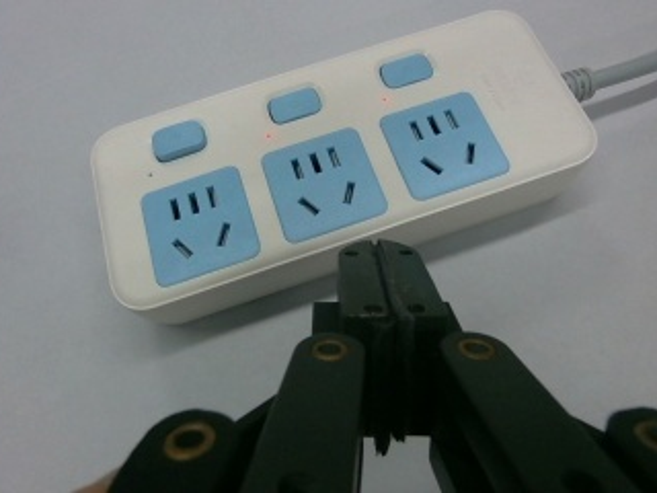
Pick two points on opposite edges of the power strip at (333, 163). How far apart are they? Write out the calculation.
Real span: about 16.3 cm
Opposite edges: (105, 239), (565, 86)
Span in pixels = sqrt((565 - 105)^2 + (239 - 86)^2) = 485 px
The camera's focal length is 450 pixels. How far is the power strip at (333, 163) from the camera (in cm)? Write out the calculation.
Depth = focal length * real span / span in pixels = 450 * 16.3 / 485 = 15.1 cm
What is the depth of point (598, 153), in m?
0.178
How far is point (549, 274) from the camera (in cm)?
16.2
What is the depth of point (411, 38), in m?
0.164
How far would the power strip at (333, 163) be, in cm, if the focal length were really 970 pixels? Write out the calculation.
Depth = focal length * real span / span in pixels = 970 * 16.3 / 485 = 32.6 cm
